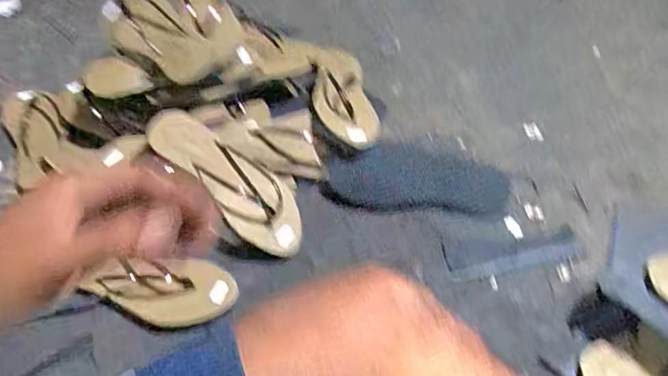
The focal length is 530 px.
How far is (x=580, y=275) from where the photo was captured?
66.5cm

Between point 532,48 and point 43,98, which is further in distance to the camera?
point 532,48

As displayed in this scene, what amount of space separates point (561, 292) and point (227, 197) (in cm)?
42.9

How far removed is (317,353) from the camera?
306mm

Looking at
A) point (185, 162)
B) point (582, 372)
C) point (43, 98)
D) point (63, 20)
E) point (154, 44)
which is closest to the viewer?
point (582, 372)

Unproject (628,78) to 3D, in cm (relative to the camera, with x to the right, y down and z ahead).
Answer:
(56.9, -21.2, 101.9)

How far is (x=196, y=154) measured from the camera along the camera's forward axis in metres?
0.69

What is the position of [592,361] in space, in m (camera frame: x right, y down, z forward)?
(0.284, 0.190, 0.578)

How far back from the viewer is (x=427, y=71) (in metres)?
1.12

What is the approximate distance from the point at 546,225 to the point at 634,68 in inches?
20.32

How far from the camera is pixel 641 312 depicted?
575mm

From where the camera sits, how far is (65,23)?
1.03 meters

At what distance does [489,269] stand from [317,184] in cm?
25.6

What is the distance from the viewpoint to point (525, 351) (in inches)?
23.47

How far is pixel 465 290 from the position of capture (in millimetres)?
649

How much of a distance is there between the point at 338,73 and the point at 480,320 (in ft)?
1.34

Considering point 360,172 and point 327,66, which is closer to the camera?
point 360,172

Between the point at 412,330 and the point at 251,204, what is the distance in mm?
385

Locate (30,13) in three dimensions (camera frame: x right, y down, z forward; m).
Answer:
(-0.634, -0.364, 1.098)

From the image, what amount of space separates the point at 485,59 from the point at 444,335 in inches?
35.78

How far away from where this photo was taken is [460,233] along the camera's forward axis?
70.0 centimetres

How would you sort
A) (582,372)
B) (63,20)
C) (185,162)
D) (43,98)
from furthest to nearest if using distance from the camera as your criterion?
1. (63,20)
2. (43,98)
3. (185,162)
4. (582,372)
